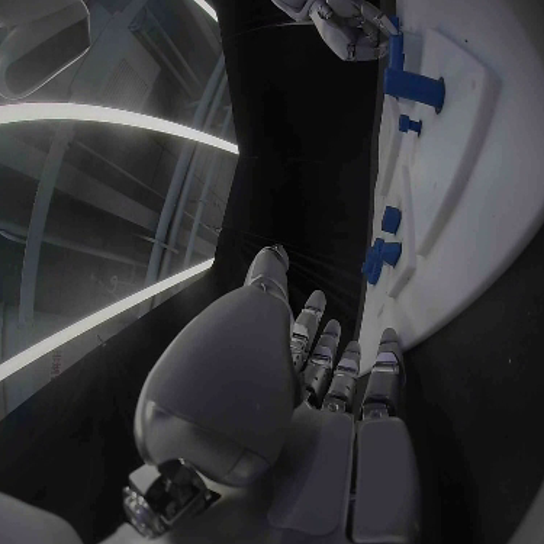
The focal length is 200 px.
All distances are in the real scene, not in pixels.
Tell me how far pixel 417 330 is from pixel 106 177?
2526mm

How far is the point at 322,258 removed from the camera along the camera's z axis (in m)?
1.170

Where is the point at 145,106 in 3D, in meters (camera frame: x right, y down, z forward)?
(-1.586, -1.753, 1.875)

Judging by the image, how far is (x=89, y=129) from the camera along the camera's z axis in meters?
1.249

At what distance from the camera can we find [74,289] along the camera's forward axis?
56.93 inches

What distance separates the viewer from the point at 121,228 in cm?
179.0

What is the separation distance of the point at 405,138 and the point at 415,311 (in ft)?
0.551

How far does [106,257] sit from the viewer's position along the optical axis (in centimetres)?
168.7

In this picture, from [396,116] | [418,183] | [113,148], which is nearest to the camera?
[418,183]

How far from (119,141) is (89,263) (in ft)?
3.772

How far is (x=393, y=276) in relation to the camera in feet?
0.506

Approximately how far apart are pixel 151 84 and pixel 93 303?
2379mm

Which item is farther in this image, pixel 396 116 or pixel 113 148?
pixel 113 148

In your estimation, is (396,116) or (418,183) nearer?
(418,183)

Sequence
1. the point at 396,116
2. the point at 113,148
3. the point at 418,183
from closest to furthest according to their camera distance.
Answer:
1. the point at 418,183
2. the point at 396,116
3. the point at 113,148

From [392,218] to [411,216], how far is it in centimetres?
2.5

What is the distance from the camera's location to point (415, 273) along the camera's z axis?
124 mm

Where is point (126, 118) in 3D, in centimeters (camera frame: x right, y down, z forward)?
(-110.2, -98.4, 109.0)

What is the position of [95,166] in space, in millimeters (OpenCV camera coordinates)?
(-1824, -917, 1415)

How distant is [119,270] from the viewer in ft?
6.176

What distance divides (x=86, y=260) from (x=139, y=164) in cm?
109.4

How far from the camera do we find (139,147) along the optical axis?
1819 millimetres
